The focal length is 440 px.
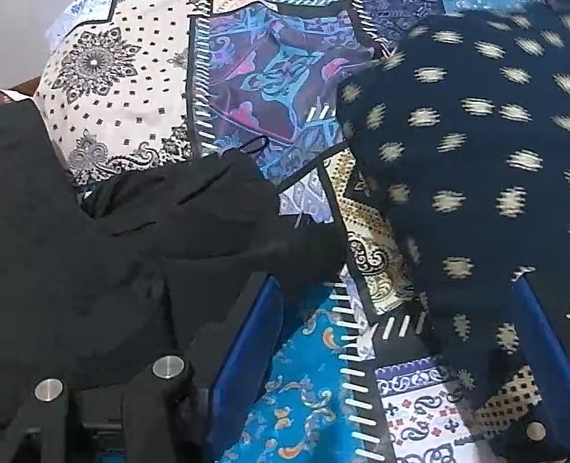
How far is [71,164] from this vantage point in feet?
1.29

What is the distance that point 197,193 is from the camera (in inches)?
12.68

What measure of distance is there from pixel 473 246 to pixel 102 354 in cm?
19.5

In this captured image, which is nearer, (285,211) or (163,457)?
(163,457)

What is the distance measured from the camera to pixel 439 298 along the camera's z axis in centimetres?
18.2

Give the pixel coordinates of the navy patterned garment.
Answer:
(540, 166)

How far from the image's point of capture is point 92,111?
39.5cm

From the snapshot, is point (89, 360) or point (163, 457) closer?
point (163, 457)

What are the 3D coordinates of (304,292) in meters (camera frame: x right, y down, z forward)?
(0.012, 0.039, 0.282)

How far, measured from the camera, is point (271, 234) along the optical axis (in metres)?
0.27

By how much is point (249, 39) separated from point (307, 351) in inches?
13.16

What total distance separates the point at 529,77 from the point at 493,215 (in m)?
0.07

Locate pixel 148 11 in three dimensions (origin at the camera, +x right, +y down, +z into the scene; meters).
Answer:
(-0.173, -0.243, 0.455)

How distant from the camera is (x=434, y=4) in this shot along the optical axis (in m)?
0.49

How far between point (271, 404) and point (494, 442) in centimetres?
12.8

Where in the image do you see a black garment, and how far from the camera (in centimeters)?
(59, 252), 25.4 centimeters

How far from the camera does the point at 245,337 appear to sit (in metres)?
0.10

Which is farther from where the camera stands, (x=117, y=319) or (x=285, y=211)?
(x=285, y=211)

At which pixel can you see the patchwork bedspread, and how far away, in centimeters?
(281, 460), 22.1 centimeters

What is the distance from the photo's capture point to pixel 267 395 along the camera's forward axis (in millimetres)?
255
